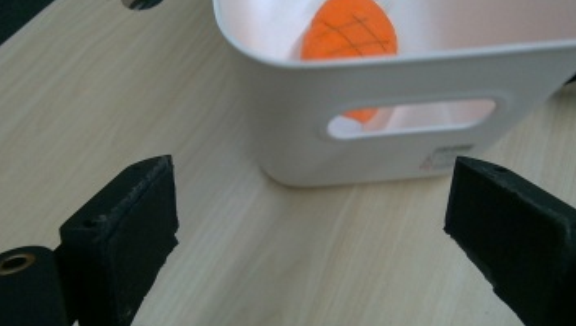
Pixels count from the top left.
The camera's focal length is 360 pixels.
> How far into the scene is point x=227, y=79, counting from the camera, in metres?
0.322 m.
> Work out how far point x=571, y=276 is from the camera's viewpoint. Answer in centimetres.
6.7 cm.
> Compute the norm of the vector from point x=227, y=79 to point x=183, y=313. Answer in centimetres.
19.7 cm.
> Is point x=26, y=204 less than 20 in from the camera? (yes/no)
Yes.
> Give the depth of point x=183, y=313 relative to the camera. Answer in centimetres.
23.8 cm.
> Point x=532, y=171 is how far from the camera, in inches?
10.9 in.
